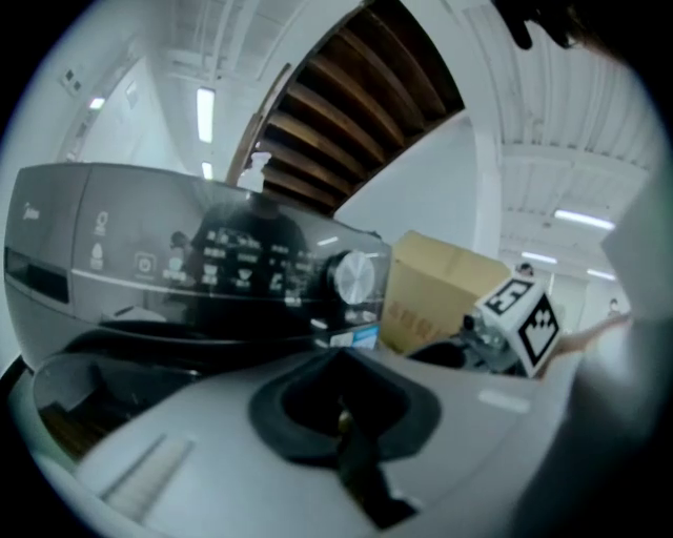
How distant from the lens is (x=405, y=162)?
1.432 m

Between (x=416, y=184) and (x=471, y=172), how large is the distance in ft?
1.699

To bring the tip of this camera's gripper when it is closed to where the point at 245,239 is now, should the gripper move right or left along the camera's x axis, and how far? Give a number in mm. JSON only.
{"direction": "left", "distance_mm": 83}

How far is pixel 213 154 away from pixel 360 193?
2915 mm

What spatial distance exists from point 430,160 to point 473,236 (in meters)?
0.865

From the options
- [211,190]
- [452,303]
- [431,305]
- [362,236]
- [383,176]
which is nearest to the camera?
[211,190]

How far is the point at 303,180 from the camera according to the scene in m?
1.629

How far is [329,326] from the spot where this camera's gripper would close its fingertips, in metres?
0.078

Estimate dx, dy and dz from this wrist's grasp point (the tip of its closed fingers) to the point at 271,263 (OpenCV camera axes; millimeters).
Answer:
(-66, -60, 23)

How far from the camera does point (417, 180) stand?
1.338 metres

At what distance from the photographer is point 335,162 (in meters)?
1.427

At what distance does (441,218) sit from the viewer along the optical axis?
3.910 feet

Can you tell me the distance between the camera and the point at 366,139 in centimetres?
123.6

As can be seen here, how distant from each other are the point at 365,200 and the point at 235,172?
149.9cm

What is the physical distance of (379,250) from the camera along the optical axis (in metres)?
0.226

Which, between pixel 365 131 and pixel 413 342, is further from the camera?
pixel 365 131

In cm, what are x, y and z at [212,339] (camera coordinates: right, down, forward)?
(-10.7, 6.0, 10.8)

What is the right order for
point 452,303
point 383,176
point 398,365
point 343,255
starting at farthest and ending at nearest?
point 383,176
point 452,303
point 343,255
point 398,365

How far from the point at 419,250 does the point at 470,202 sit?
88.1 cm

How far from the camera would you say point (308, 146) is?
121.3 centimetres

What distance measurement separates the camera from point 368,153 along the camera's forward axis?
1.381m

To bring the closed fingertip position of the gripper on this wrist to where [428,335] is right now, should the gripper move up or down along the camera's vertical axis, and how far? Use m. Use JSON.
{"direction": "down", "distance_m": 0.225}

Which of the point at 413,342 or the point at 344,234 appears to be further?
the point at 413,342

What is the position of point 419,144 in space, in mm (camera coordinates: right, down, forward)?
(857, -1334, 1301)

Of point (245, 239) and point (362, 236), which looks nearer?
point (245, 239)

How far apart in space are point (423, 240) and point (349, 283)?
29.34 inches

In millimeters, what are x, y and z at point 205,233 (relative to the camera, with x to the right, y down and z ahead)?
(-101, -28, 98)
